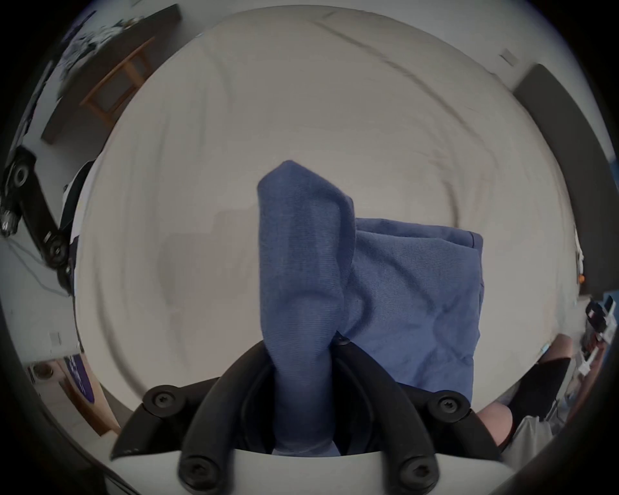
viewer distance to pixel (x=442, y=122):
18.9 cm.
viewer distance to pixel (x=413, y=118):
19.4 cm.
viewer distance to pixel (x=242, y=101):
17.2 cm.
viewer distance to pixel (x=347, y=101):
18.7 cm.
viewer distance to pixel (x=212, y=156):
16.7 cm.
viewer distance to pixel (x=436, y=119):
18.9 cm.
